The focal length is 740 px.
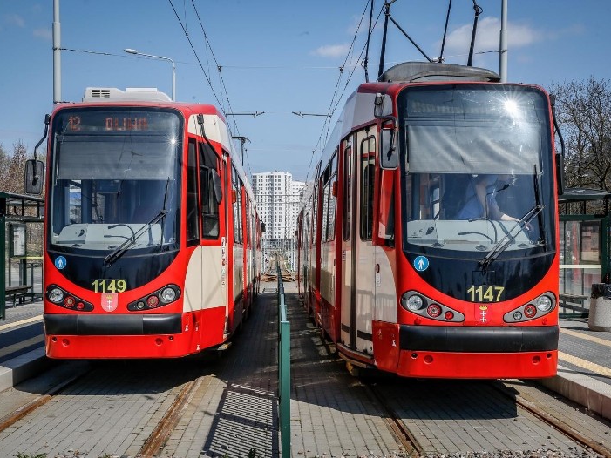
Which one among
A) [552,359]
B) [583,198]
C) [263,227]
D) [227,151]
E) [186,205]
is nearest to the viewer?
[552,359]

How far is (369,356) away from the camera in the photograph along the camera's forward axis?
27.7ft

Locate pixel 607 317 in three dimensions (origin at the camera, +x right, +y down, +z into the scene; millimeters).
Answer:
(6098, 1789, 14982)

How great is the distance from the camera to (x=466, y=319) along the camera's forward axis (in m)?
7.77

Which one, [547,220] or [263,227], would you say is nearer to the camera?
[547,220]

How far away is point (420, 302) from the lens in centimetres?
782

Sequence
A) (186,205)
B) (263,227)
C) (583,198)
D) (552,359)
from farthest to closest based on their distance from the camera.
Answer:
(263,227) > (583,198) > (186,205) > (552,359)

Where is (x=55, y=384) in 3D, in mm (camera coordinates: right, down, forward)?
(-3502, 2178, 10238)

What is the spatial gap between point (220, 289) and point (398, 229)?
135 inches

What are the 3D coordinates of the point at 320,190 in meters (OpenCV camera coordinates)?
(0.28, -0.73, 13.79)

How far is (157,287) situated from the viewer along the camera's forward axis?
9.07 m

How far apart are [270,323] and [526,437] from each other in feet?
39.0

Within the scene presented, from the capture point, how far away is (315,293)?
14.8 meters

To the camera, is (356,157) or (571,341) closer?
(356,157)

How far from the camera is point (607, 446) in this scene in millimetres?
7007

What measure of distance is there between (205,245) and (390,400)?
315cm

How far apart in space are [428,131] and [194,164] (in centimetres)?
324

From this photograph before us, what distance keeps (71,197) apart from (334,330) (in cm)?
404

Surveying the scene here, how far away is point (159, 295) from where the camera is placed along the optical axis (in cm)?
909

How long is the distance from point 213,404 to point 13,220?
10925 millimetres

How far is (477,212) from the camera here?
26.5 ft

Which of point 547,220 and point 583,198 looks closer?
point 547,220

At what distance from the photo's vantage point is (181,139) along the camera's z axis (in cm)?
954
